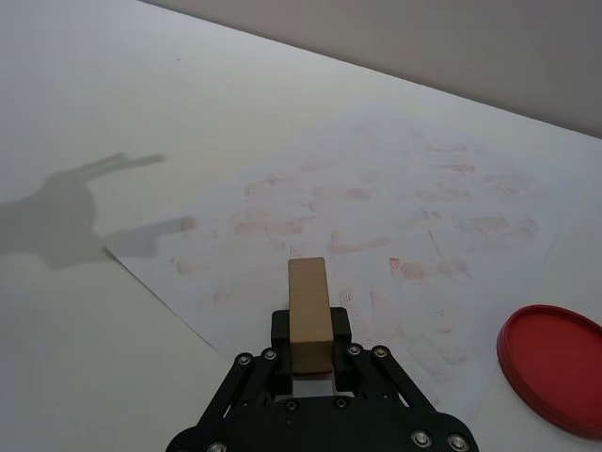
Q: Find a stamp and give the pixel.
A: 308,287
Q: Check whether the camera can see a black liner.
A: no
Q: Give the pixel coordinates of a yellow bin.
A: not in view
